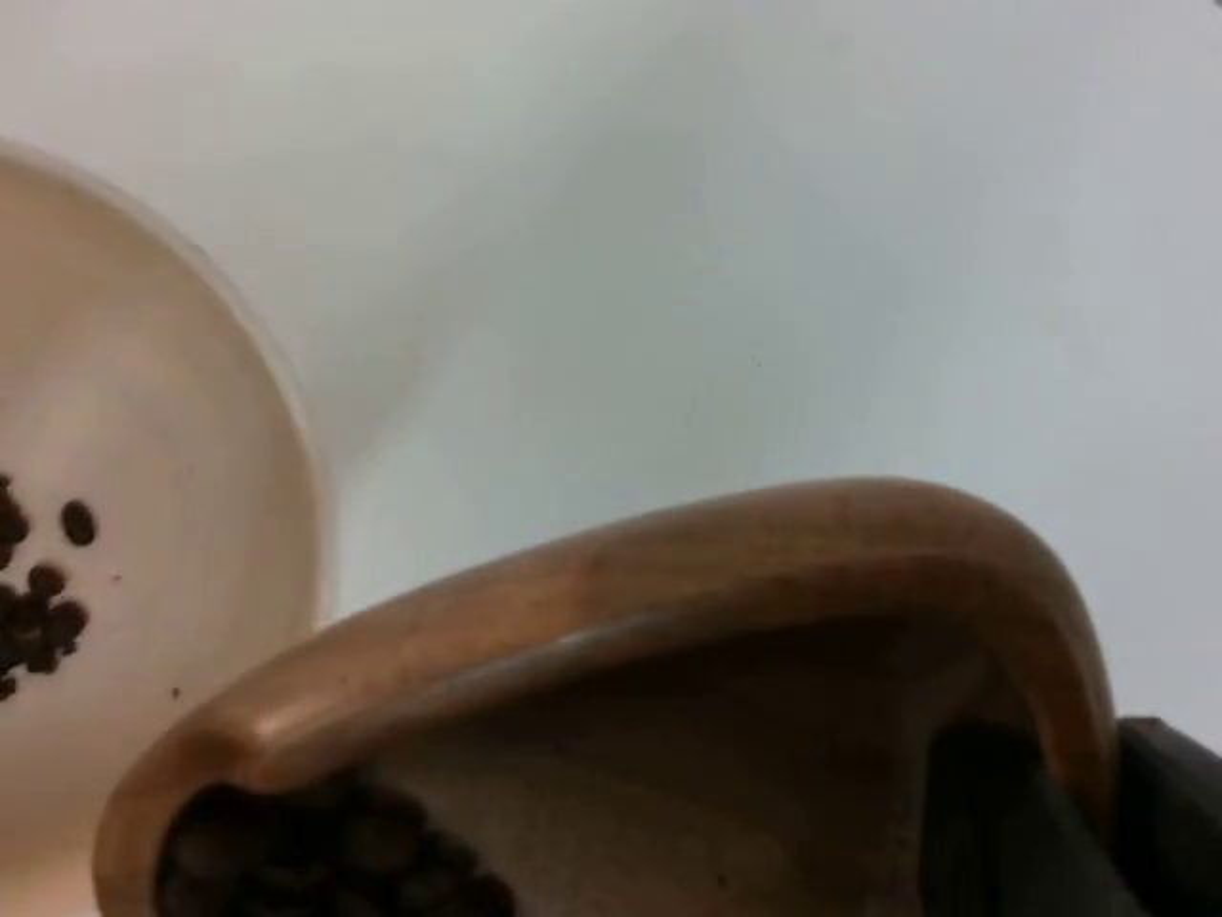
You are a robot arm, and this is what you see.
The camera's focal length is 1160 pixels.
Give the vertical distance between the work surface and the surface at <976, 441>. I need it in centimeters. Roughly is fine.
Roughly 0 cm.
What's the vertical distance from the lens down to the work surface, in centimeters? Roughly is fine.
Roughly 38 cm.
